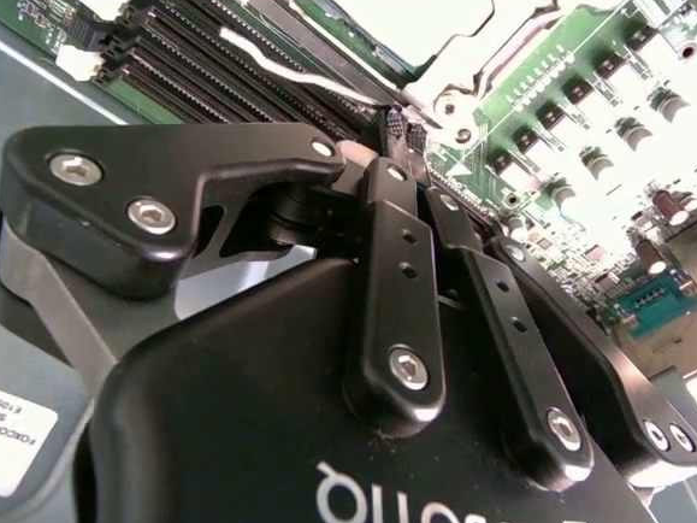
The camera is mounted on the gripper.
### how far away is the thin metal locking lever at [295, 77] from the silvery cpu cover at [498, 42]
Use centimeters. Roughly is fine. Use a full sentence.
The distance of the silvery cpu cover at [498, 42] from the thin metal locking lever at [295, 77] is about 6 cm.

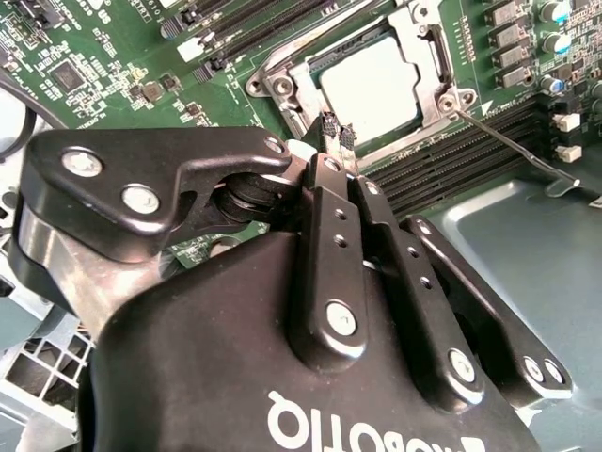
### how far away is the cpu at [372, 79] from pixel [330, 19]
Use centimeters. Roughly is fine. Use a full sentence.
The distance of pixel [330, 19] from the cpu at [372, 79] is about 3 cm.

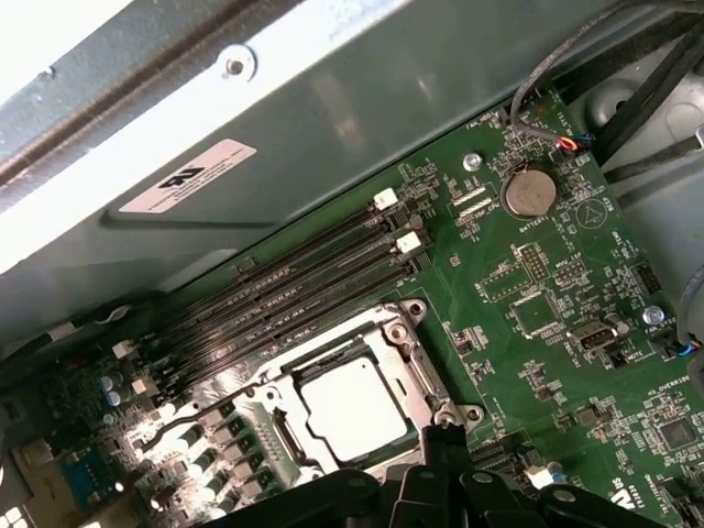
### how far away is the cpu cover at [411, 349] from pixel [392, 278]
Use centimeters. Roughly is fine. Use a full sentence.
The distance of pixel [392, 278] from the cpu cover at [411, 349] is about 3 cm.

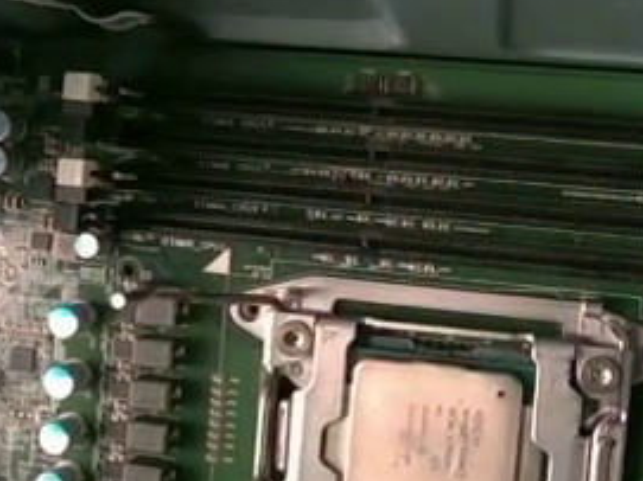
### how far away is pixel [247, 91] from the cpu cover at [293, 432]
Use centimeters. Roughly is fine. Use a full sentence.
The distance of the cpu cover at [293, 432] from pixel [247, 91] is about 8 cm.

